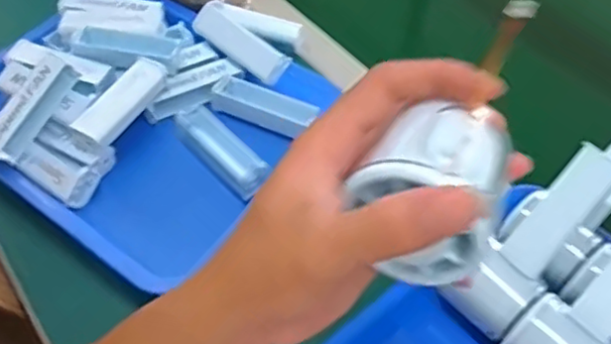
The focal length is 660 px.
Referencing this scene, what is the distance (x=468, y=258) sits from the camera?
0.25 m

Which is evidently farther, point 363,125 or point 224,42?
point 224,42

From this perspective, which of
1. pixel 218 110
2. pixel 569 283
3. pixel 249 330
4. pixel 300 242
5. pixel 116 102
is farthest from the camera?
pixel 218 110

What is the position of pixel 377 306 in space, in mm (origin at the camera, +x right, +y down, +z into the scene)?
(52, 98, 495)

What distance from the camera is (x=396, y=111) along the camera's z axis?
11.16 inches

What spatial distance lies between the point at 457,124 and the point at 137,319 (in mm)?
172

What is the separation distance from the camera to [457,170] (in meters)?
0.25

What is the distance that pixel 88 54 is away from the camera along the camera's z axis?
1.990ft

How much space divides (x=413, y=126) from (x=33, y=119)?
0.41 m

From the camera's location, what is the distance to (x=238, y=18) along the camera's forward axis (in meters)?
0.67

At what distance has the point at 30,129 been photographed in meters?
0.57

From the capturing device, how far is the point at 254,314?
0.879 ft

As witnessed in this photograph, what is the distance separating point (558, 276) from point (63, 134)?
0.42 metres

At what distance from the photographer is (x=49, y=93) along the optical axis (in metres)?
0.56

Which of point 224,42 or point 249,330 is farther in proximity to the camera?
point 224,42

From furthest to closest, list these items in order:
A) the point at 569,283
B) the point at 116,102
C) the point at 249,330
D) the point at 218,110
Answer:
the point at 218,110
the point at 116,102
the point at 569,283
the point at 249,330

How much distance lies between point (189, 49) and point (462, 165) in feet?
1.49

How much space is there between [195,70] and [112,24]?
0.327 feet

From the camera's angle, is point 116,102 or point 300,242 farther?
point 116,102

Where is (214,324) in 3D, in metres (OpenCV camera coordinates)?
(-0.038, 0.064, 0.281)

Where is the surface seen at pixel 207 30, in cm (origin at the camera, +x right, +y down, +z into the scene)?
(-10.0, -14.4, 65.9)

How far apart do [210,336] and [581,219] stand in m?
0.30

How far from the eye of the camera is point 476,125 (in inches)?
10.63
